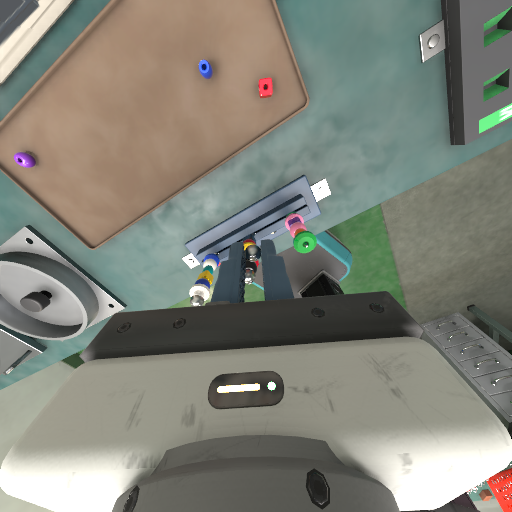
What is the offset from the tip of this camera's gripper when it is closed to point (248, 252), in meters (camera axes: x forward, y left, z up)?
(-0.009, 0.003, -0.001)

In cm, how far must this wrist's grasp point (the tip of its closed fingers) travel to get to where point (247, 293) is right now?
122.1

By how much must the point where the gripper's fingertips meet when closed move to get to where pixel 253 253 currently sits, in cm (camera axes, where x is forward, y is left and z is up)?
(-1.0, -0.1, -0.2)

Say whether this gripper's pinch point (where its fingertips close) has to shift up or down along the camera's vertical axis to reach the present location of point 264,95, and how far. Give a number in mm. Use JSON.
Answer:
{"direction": "up", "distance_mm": 163}

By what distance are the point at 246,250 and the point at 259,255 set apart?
1.1 centimetres

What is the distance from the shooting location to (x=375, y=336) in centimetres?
6.0

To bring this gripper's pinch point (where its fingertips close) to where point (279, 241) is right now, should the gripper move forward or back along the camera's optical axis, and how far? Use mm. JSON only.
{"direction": "forward", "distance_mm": 138}

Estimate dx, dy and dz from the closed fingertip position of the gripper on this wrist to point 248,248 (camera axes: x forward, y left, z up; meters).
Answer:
(-0.008, 0.004, 0.002)

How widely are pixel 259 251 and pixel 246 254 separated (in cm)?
1.1

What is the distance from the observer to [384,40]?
0.20 metres

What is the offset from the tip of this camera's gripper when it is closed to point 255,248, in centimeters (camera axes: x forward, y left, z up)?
(-0.9, -0.2, 0.2)

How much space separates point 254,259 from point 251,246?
11 mm

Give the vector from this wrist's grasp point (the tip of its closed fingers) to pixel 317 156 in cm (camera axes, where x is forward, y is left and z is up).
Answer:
(8.1, -8.0, 12.2)

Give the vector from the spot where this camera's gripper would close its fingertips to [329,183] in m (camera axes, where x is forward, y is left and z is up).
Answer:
(0.097, -0.101, 0.094)

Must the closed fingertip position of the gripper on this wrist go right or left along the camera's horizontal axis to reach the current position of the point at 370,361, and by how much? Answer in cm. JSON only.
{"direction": "right", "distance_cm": 3.3}

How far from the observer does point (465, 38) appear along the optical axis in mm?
181

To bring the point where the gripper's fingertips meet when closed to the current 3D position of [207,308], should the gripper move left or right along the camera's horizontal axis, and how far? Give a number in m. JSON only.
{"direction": "left", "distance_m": 0.017}

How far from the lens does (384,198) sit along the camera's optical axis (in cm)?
27.1

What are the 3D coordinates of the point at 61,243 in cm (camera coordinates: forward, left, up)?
(30.1, 30.2, 1.9)

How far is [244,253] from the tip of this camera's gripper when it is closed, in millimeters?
8
